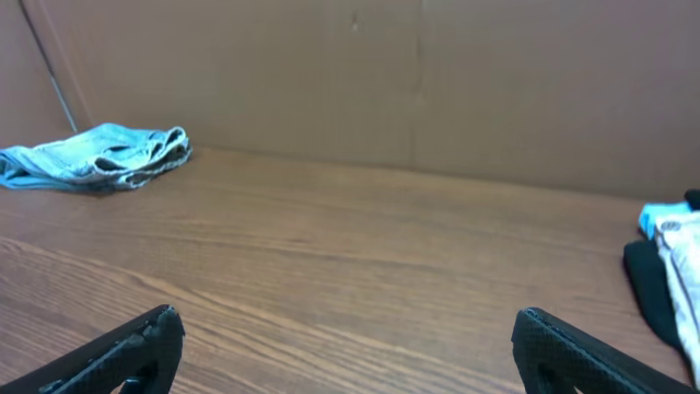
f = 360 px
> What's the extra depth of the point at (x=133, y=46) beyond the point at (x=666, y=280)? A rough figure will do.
about 0.37m
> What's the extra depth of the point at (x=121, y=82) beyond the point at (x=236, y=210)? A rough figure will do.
about 0.25m
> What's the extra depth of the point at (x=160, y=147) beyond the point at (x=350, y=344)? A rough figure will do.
about 0.34m
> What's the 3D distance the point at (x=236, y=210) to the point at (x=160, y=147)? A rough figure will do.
about 0.25m
